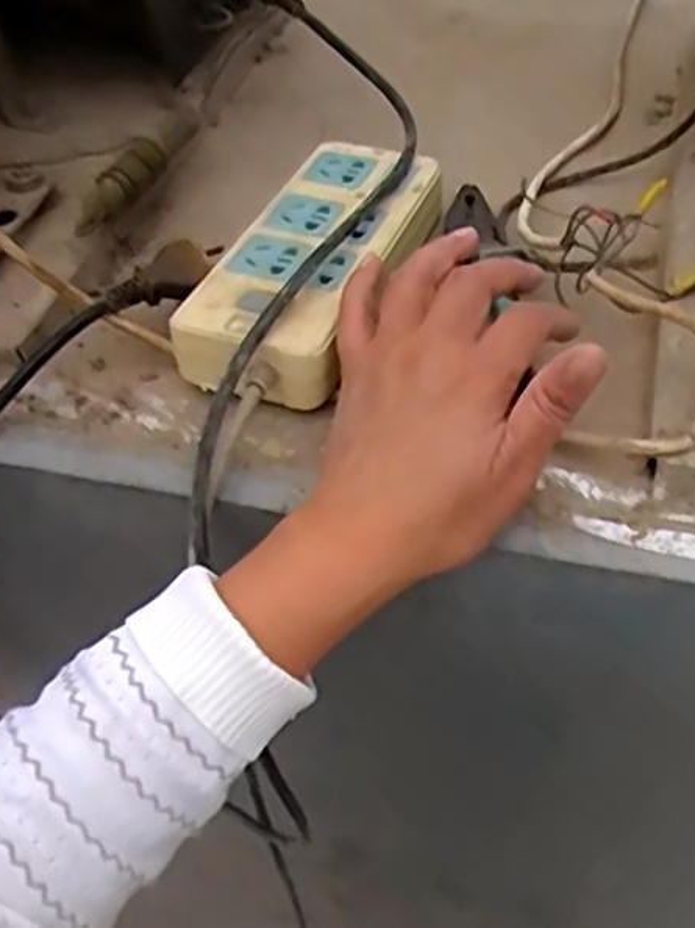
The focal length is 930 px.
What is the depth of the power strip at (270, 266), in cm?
47.2
